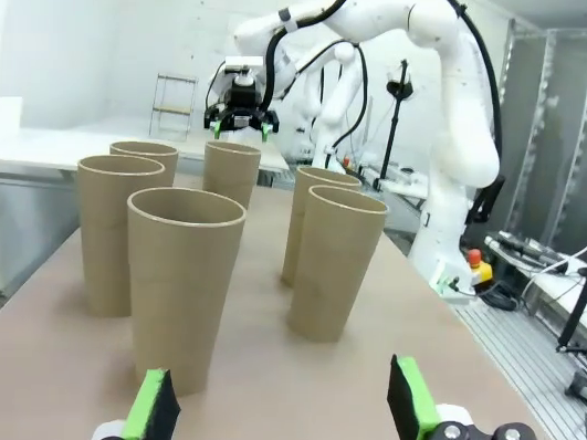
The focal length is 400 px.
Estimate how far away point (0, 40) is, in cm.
140.0
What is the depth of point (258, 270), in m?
0.586
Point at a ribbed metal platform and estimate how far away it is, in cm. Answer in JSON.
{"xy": [514, 338], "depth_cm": 79.1}
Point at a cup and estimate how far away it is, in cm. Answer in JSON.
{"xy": [185, 229], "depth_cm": 25.2}
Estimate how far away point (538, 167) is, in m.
3.138
